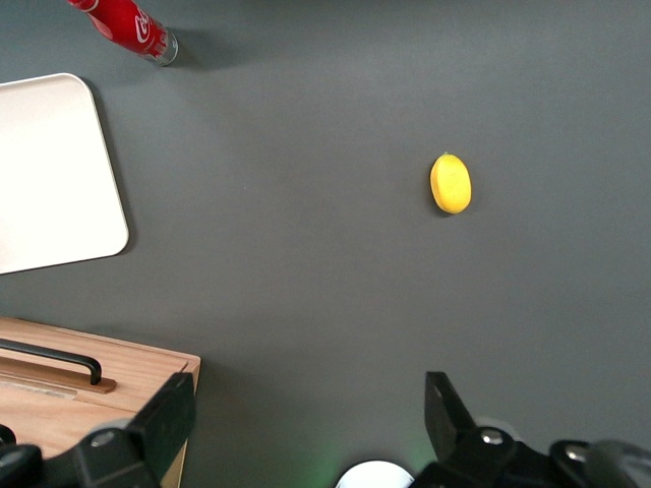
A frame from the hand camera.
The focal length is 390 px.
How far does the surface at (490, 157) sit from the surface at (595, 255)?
22.9 centimeters.

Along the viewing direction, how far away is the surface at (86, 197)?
58.4 centimeters.

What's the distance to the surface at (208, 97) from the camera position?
55.7 centimeters.

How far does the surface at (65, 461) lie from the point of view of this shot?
9.6 centimeters.

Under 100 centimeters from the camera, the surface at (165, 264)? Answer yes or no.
Yes.

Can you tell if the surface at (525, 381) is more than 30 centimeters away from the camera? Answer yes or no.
Yes.

